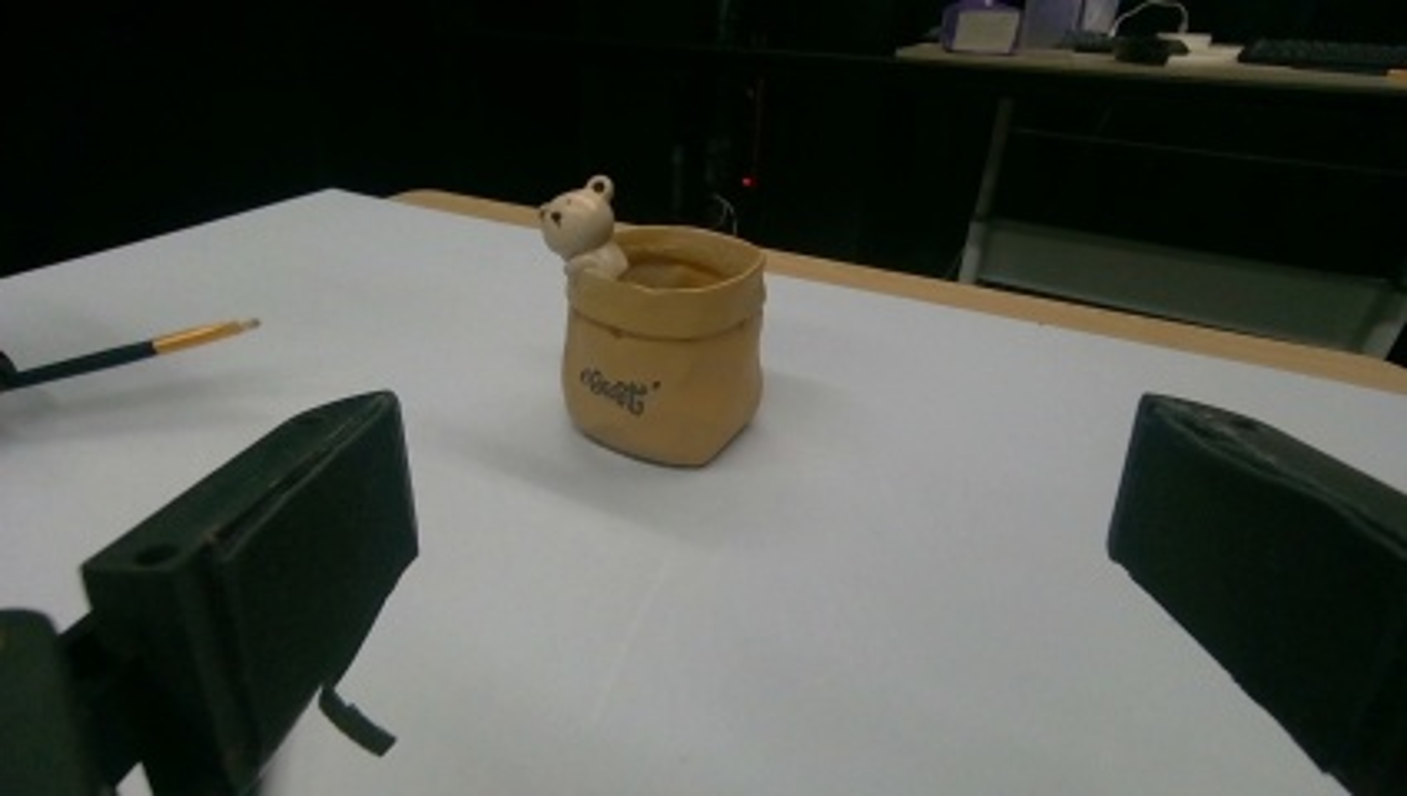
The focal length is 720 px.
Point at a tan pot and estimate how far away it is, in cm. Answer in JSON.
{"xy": [662, 356], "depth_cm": 26.3}
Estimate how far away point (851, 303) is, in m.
0.439
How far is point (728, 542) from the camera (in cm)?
25.4
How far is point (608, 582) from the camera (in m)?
0.238
